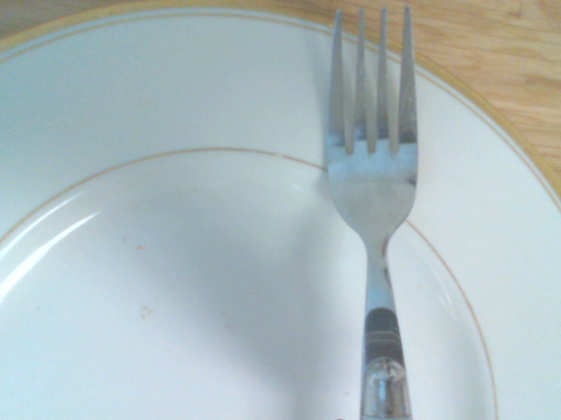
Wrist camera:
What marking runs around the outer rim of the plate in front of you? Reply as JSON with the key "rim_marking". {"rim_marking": "gold band"}
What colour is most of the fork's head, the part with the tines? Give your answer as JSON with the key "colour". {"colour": "silver"}
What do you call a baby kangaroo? A joey
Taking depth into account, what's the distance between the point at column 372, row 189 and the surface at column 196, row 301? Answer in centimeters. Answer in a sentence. A straight line from the point at column 372, row 189 to the surface at column 196, row 301 would be 6.3 cm long.
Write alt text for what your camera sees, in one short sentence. A metal fork rests on a white plate with a few crumbs, on a wooden surface.
